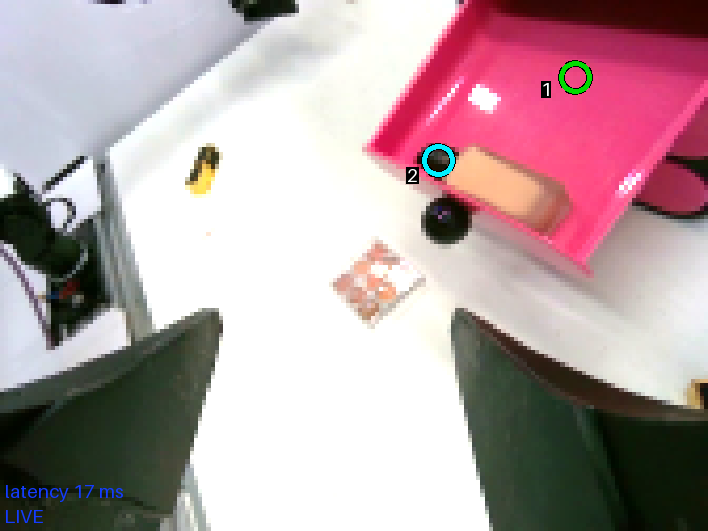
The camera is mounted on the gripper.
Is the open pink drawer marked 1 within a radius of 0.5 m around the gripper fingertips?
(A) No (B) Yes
(B) Yes

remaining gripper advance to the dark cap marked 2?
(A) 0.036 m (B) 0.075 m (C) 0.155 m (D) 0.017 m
(C) 0.155 m

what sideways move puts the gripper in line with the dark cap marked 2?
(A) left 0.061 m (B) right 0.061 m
(B) right 0.061 m

